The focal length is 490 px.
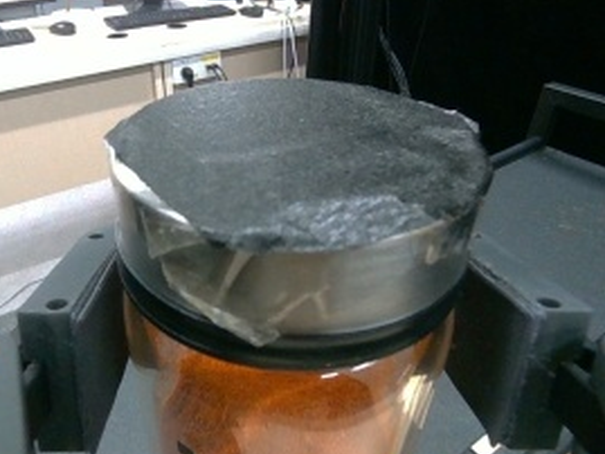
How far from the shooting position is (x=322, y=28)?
1.23 metres

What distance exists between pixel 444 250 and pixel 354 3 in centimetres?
126.0

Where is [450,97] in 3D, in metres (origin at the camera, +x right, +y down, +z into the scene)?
(0.364, -0.323, 1.261)

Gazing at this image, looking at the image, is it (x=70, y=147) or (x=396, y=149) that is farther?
(x=70, y=147)

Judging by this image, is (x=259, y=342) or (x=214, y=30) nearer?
(x=259, y=342)

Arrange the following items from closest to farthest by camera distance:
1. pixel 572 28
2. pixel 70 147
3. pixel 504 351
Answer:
pixel 504 351 → pixel 572 28 → pixel 70 147

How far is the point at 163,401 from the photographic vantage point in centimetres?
7.4

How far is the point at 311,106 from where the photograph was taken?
84 mm

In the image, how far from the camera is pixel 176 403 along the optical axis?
0.07m

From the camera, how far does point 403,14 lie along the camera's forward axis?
1252 millimetres

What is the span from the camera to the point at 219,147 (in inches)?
2.75

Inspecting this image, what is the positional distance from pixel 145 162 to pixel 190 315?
2.2 centimetres

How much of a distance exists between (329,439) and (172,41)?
1.55m

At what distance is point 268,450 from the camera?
0.07 meters

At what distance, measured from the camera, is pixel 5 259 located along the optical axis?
1.63 meters

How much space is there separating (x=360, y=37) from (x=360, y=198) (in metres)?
1.26

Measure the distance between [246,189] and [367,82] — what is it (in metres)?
1.32

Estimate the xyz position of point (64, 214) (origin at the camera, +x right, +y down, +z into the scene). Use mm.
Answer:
(-969, -50, 1874)

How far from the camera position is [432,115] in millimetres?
84

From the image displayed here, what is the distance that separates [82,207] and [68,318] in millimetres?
2055

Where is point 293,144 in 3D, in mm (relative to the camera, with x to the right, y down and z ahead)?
(-1, -12, 71)

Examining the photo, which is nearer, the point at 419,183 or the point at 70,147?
the point at 419,183

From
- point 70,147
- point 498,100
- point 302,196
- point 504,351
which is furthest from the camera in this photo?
point 70,147
